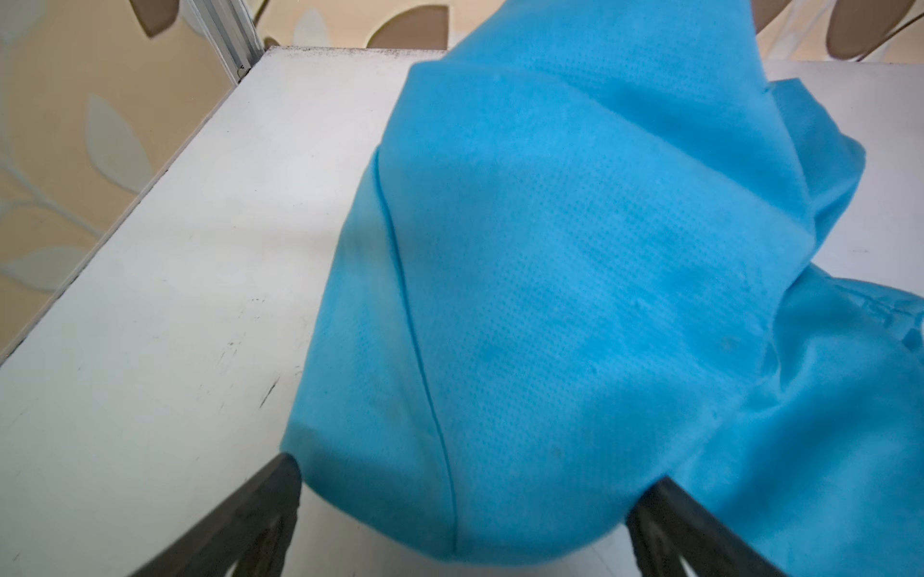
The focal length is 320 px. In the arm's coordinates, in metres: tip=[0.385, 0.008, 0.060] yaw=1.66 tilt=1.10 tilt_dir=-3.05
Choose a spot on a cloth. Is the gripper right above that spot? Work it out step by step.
Cloth: at (585, 327)
Going straight down, the gripper lands at: (459, 492)
Error right in the picture ~ 0.030 m
Error up in the picture ~ 0.022 m
Picture right, in the arm's axes = (cos(yaw), sin(yaw)) = (cos(1.66), sin(1.66)) = (-0.089, 0.996)
Picture up, in the arm's axes = (-sin(yaw), cos(yaw)) = (-0.996, -0.089)
Move = error right * picture right + error up * picture up = 0.030 * (-0.089, 0.996) + 0.022 * (-0.996, -0.089) = (-0.025, 0.028) m
Target = tip + move = (0.385, 0.008) + (-0.025, 0.028) = (0.360, 0.036) m
Length of the move = sqrt((-0.025)**2 + 0.028**2) = 0.038 m
Lined up (within 0.02 m)? 0.038 >= 0.02, so no
